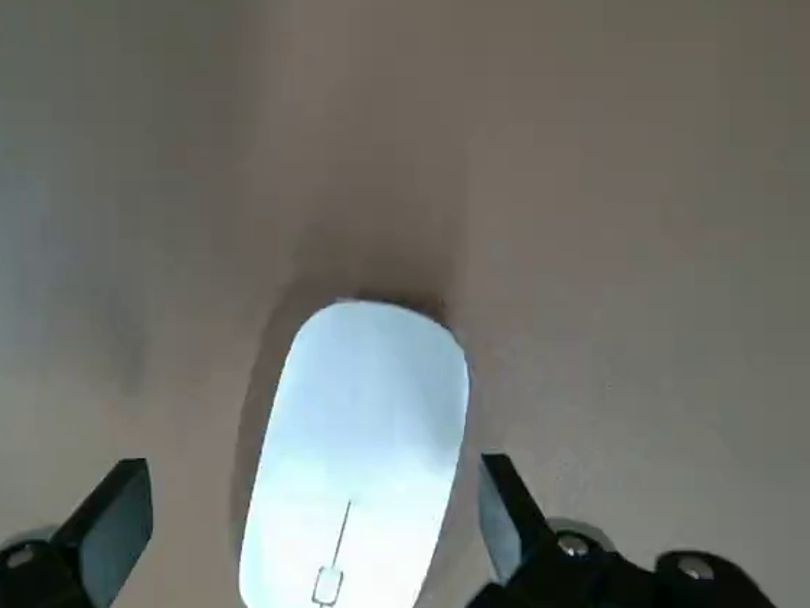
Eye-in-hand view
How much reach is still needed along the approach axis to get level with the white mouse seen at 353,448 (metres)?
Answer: 0.005 metres.
